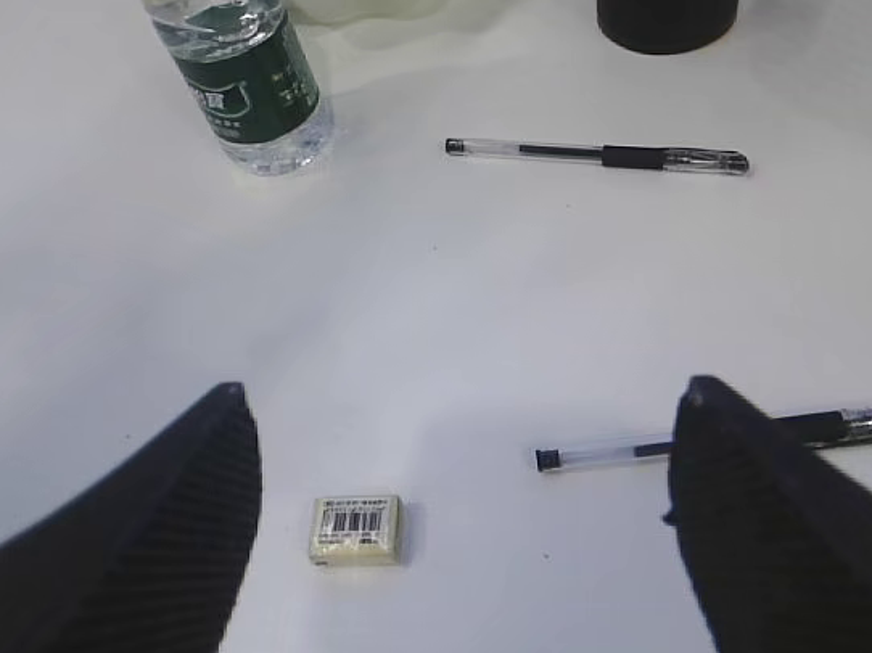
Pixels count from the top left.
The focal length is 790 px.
Can you estimate how long the barcode sticker is? [m] Answer in a sentence.
Answer:
Taking its longest dimension, the barcode sticker measures about 0.033 m.
So how far away from us is the barcode sticker in this picture? [m] Answer in a sentence.
Answer:
The barcode sticker has a depth from the camera of 0.287 m.
